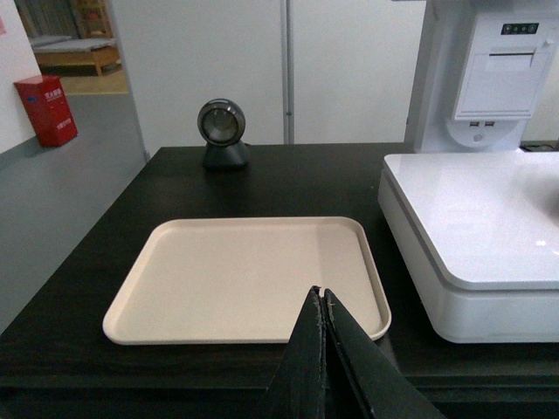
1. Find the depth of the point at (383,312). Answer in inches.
14.6 in
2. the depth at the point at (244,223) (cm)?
52.9 cm
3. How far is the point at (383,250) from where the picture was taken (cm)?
47.1 cm
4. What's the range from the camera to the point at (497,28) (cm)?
47.3 cm
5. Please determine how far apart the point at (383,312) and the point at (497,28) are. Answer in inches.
16.3 in
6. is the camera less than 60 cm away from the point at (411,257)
yes
